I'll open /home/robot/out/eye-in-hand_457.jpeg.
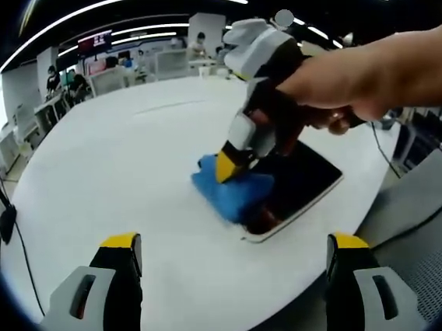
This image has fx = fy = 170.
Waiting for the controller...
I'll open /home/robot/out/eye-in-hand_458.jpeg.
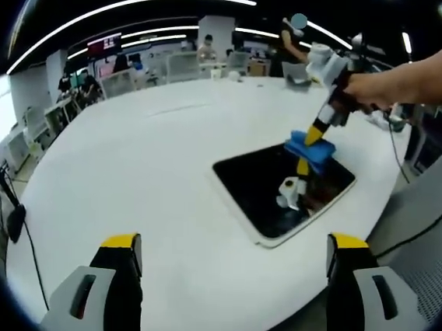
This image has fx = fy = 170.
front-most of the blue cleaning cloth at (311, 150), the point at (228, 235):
point at (228, 235)
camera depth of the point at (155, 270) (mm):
139
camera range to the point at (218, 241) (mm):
172
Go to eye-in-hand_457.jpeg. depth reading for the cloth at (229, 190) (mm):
190
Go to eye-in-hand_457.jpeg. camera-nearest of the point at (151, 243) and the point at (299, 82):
point at (299, 82)
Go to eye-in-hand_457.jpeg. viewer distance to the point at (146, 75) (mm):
2485
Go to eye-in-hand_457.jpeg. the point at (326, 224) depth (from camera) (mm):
179
